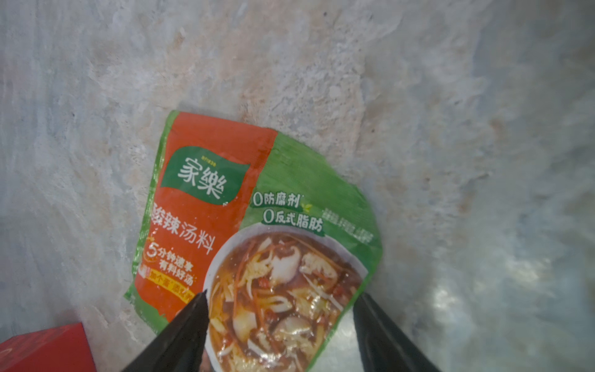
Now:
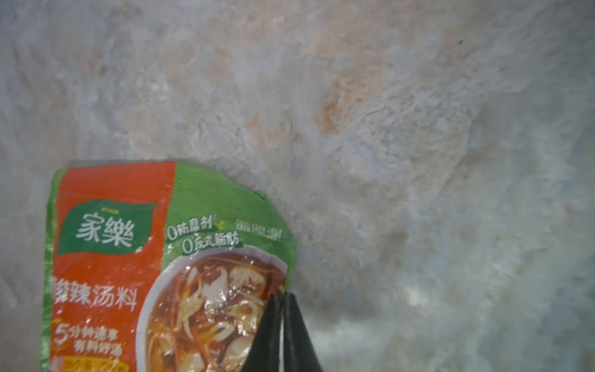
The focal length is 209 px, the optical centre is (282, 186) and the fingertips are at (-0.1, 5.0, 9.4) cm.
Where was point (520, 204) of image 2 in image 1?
[438, 137]
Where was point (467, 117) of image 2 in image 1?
[354, 76]
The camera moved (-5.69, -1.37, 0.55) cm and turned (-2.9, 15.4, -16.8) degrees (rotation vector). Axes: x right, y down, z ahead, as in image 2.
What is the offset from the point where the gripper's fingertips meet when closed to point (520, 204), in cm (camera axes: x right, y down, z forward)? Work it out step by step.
Same point in image 1: (438, 137)
Lens distortion: small
Without the rotation = (438, 137) rotated by (2.9, -15.4, 16.8) degrees = (372, 167)
Parallax in x = 372 - 520 = -148 px
Pixels from centre = 372 - 282 = 90 px
Depth = (focal length * move right - pixels from centre * move ahead) / parallax = (209 * (-5.69) - 90 * 0.55) / (-148) = (-1189.21 - 49.5) / (-148) = -1238.71 / (-148) = 8.4 cm
Right of the camera = (x - centre x) * depth / focal length = (520 - 282) * 8.4 / 209 = 9.6 cm
Down from the camera = (y - centre y) * depth / focal length = (204 - 186) * 8.4 / 209 = 0.7 cm
Offset = (right, down, depth) - fingertips = (9.6, 0.7, 8.4) - (-0.1, 5.0, 9.4) = (9.7, -4.3, -1.0) cm
Would closing now pinch that exact spot? no
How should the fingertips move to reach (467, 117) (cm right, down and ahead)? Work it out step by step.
Same point in image 1: (354, 76)
Lens distortion: small
Without the rotation = (354, 76) rotated by (2.9, -15.4, 16.8) degrees = (325, 87)
Parallax in x = 325 - 467 = -142 px
Pixels from centre = 325 - 282 = 43 px
Depth = (focal length * move right - pixels from centre * move ahead) / parallax = (209 * (-5.69) - 43 * 0.55) / (-142) = (-1189.21 - 23.65) / (-142) = -1212.86 / (-142) = 8.5 cm
Right of the camera: about 7.6 cm
Down from the camera: about -2.6 cm
Offset = (right, down, depth) - fingertips = (7.6, -2.6, 8.5) - (-0.1, 5.0, 9.4) = (7.7, -7.6, -0.9) cm
Would closing now pinch that exact spot? no
